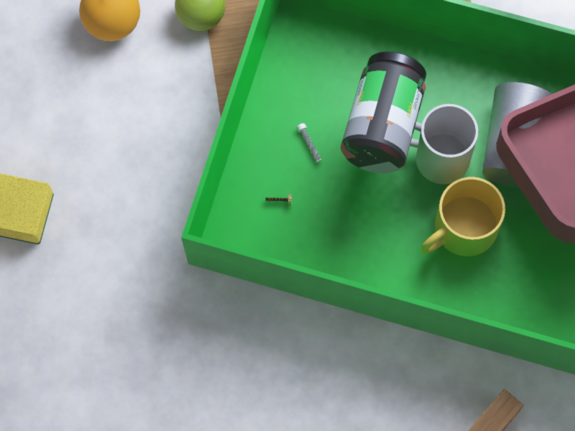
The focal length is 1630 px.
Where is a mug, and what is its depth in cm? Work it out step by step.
Location: (467, 218)
Endpoints: (454, 253), (483, 179)
Span in pixels = √((483 - 454)² + (253 - 179)²) = 79 px
Actual span ≈ 10.3 cm
Distance = focal length · actual span / span in pixels = 1630 · 10.3 / 79 = 212.5 cm
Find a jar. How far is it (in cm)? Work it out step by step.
Location: (384, 113)
Endpoints: (368, 170), (400, 53)
Span in pixels = √((400 - 368)² + (170 - 53)²) = 121 px
Actual span ≈ 14.9 cm
Distance = focal length · actual span / span in pixels = 1630 · 14.9 / 121 = 200.7 cm
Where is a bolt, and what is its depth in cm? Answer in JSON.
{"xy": [308, 141], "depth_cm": 212.1}
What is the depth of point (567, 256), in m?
2.081
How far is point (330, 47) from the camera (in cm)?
217.1
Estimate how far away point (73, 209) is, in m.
2.113
